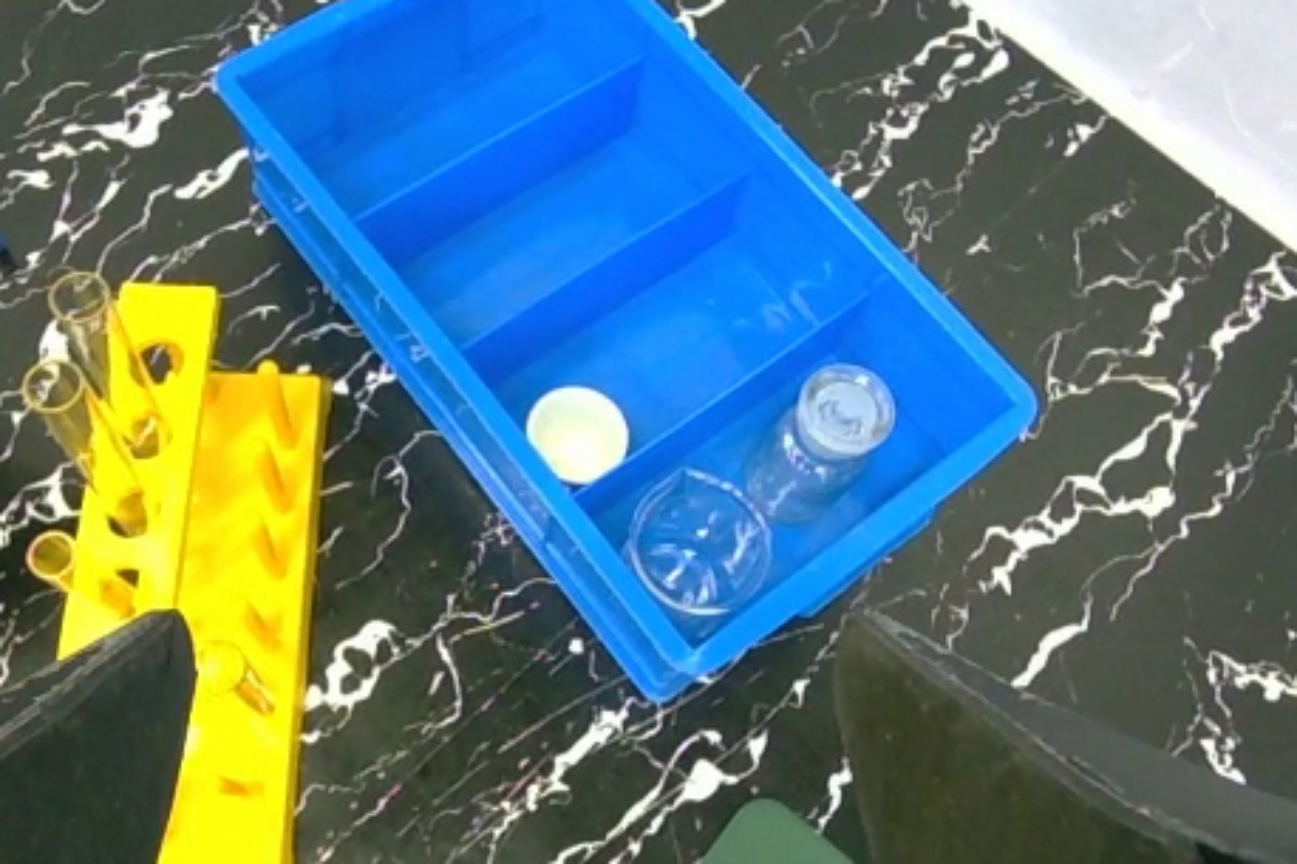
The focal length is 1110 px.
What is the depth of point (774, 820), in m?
0.476
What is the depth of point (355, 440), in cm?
53.2
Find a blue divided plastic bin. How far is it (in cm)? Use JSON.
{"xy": [516, 168], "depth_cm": 55.3}
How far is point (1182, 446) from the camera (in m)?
0.557
